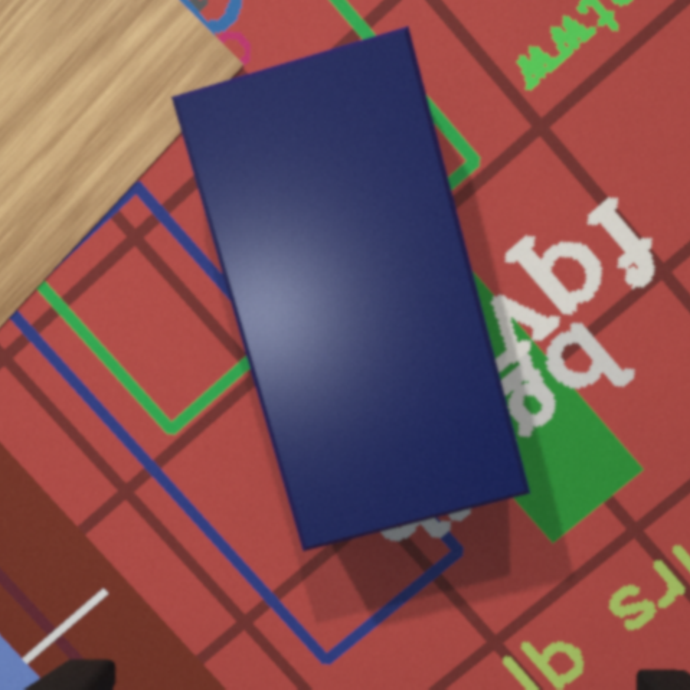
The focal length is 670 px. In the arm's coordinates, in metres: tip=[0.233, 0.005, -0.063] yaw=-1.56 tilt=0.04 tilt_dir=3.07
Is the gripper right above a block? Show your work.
Block: at (353, 290)
Spot straight below the gripper: (373, 593)
Offset right in the picture ≈ -0.003 m
Offset up in the picture ≈ 0.056 m
Picture right, in the arm's axes = (cos(yaw), sin(yaw)) = (cos(-1.56), sin(-1.56)) = (0.011, -1.000)
Picture up, in the arm's axes = (-sin(yaw), cos(yaw)) = (1.000, 0.011)
Move = offset right × picture right + offset up × picture up = -0.003 × (0.011, -1.000) + 0.056 × (1.000, 0.011) = (0.056, 0.004) m
Goal = tip + move = (0.233, 0.005) + (0.056, 0.004) = (0.289, 0.009) m
Distance to move = √(0.056² + 0.004²) = 0.056 m
Lined up (within 0.02 m)? 0.056 ≥ 0.02, so no
